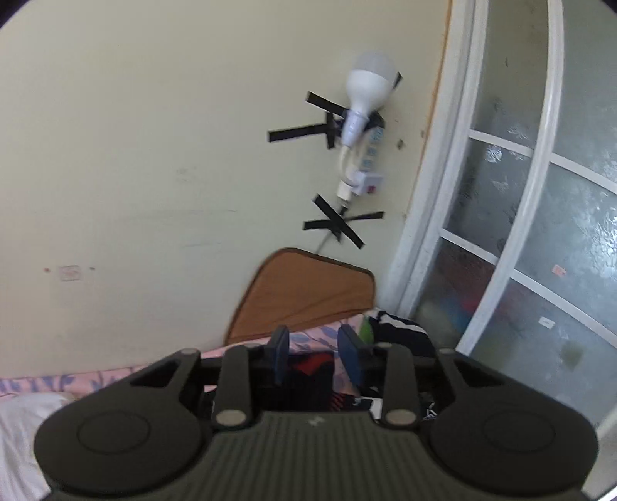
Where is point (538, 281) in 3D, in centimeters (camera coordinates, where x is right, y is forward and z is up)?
(47.2, 47.6, -3.7)

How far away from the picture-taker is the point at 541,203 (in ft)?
1.486

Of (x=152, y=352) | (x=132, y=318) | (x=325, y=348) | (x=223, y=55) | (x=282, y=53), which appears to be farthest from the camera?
(x=325, y=348)

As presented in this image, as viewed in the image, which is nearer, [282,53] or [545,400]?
[545,400]

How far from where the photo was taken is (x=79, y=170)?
26.3 cm

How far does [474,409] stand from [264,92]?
44.4 cm

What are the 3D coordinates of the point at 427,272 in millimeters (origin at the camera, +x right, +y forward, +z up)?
(306, 744, -21)

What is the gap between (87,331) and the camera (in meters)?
0.353

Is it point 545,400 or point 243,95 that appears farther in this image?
point 243,95

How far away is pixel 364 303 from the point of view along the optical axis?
730 mm

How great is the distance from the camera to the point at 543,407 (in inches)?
1.94

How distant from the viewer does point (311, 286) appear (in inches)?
23.51

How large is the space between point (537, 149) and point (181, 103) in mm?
653

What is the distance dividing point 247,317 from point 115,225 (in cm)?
29.6

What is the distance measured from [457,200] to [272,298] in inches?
19.63

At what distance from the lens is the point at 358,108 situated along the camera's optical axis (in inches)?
15.90

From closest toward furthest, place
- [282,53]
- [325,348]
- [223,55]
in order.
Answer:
[223,55] < [282,53] < [325,348]

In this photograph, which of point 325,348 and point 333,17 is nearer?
point 333,17

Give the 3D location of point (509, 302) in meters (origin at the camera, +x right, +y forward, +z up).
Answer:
(0.435, 0.538, -0.085)

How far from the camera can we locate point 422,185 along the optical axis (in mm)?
663

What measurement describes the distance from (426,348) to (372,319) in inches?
4.91

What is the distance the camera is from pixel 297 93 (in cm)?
40.2

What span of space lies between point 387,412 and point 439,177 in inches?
27.69
